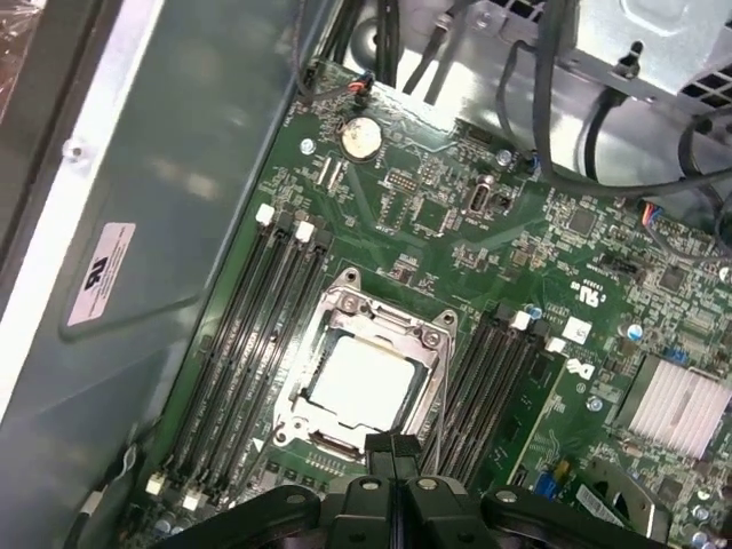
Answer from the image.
(1) How far away from the viewer does the spot at pixel 256,178 sit? Tell me briefly.
Solution: About 0.237 m from the camera.
(2) Tell me the distance from the viewpoint to the spot at pixel 135,162. Answer in a sentence.
Solution: I'd estimate 0.119 m.
(3) Taking 0.56 m as the threshold, is the spot at pixel 141,527 beyond it from the camera?
Solution: nope
(4) More than 0.04 m between the camera and the spot at pixel 73,225?
Solution: yep
